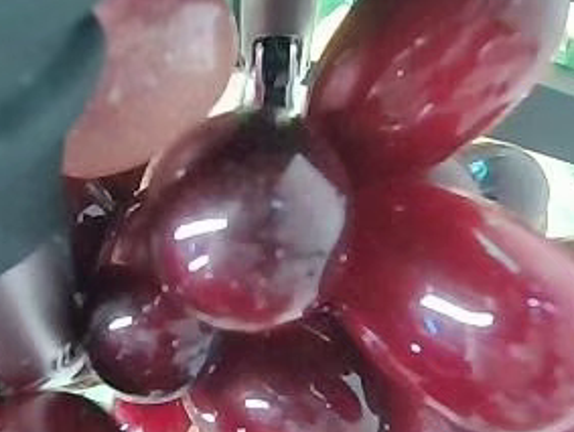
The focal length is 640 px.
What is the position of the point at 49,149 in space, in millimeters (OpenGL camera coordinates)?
(-23, 6, -59)

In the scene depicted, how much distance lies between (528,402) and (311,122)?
4.3 cm

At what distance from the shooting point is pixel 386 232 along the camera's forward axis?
8.1 cm

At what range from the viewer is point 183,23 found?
0.269 feet

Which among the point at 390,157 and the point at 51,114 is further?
the point at 390,157

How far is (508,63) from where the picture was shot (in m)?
0.082

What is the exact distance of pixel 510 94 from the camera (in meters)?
0.086

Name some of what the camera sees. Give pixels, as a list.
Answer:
- grapes (376, 274)

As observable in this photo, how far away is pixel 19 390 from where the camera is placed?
7.8cm

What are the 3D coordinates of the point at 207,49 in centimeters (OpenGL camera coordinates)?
(-1.1, 2.3, -8.7)

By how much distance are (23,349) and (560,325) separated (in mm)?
61

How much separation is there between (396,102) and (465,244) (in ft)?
0.063

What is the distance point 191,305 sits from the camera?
7.4cm

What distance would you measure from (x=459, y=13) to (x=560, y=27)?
0.014m

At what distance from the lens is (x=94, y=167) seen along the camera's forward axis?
86 millimetres

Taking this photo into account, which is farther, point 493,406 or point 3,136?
point 493,406

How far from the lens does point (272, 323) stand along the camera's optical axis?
0.076 m
